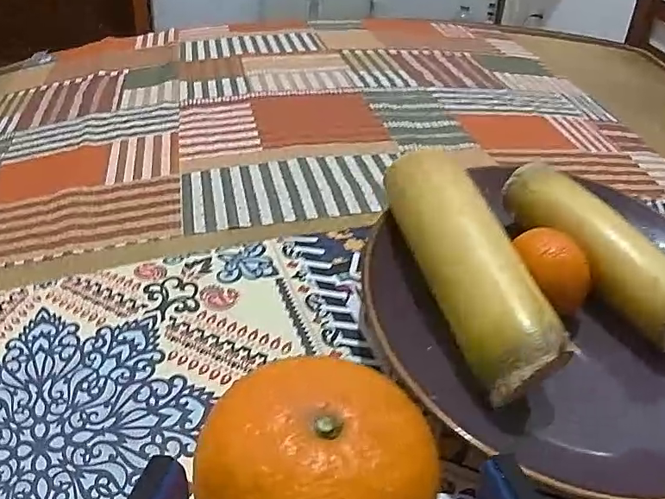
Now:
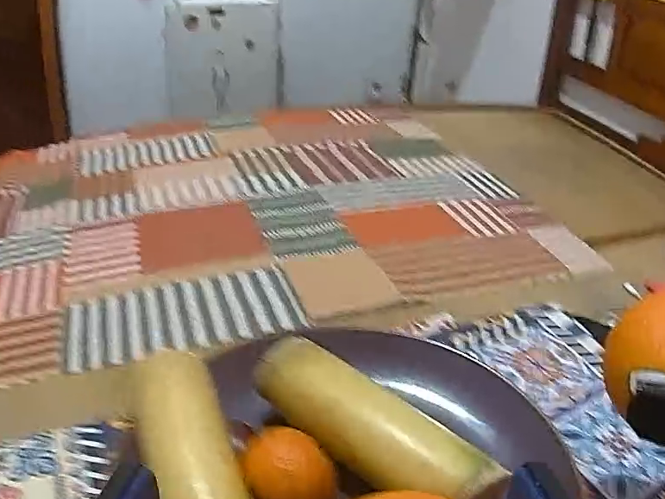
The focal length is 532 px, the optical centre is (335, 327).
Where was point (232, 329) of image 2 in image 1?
[363, 204]
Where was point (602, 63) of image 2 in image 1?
out of view
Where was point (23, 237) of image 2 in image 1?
[130, 112]
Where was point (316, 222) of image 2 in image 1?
[431, 118]
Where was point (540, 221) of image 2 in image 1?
[638, 147]
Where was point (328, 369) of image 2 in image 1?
[569, 191]
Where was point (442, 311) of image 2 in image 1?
hidden
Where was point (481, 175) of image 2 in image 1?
[581, 97]
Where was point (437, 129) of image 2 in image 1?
[535, 52]
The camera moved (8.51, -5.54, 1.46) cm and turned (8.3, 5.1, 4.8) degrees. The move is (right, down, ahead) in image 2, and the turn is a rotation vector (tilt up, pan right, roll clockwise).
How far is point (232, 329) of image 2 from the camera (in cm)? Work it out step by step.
Same point in image 1: (363, 204)
Lens distortion: small
Without the rotation = (363, 204) rotated by (-8.3, -5.1, -4.8) degrees = (309, 283)
Shift in x = 309 − 232 = 77 px
Pixels from centre = 309 − 335 = -26 px
Depth = (focal length × move right − pixels from centre × move ahead) ÷ shift = (532 × 8.51 − (-26) × 1.46) ÷ 77 = (4527.32 − (-37.96)) ÷ 77 = 4565.28 ÷ 77 = 59.3 cm
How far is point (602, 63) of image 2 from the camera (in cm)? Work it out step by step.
Same point in image 1: out of view, so can't triangulate
Estimated depth ≈ 127.2 cm
